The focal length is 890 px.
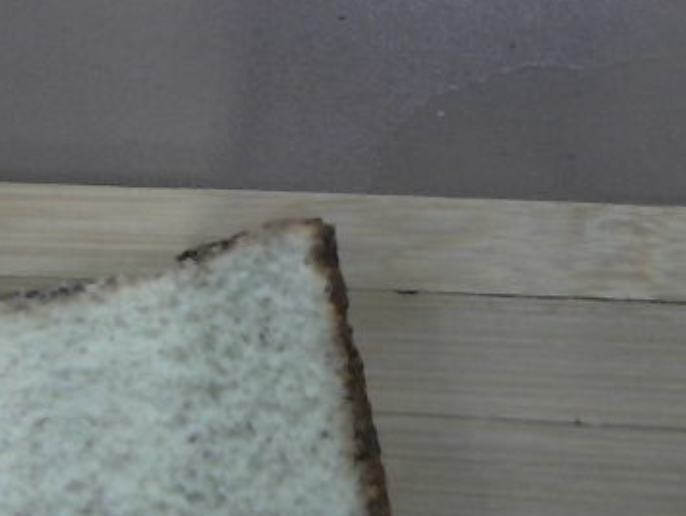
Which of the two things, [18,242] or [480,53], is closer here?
[18,242]

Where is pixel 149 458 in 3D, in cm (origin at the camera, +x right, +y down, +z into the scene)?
(-3.3, 3.4, 15.1)

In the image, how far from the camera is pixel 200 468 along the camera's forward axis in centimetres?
14.9

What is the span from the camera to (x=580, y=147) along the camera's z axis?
7.69 inches

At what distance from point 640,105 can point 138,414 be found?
0.408ft

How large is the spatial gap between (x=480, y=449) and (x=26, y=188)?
0.343 feet

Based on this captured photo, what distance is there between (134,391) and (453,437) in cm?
6.0

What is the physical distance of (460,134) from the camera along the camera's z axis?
197mm

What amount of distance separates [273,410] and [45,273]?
0.060 metres

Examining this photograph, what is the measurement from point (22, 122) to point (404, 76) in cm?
8.9

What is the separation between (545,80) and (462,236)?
1.86 inches

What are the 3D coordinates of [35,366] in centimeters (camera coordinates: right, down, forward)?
(-5.5, 1.9, 15.7)

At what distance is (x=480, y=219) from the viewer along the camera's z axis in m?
0.175

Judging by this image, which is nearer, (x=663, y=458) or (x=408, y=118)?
(x=663, y=458)

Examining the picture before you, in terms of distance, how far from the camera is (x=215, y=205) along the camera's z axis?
179 millimetres

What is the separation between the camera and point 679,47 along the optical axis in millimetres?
198

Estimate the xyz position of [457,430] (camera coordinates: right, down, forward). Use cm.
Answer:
(2.1, 3.2, 16.9)

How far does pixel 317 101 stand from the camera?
0.200m

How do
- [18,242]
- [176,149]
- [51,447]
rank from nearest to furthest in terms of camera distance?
[51,447], [18,242], [176,149]

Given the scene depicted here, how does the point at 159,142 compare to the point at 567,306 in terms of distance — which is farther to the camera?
the point at 159,142

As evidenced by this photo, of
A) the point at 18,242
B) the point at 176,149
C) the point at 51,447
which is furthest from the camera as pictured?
the point at 176,149

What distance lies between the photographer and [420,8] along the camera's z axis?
0.664 ft

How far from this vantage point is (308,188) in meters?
0.197
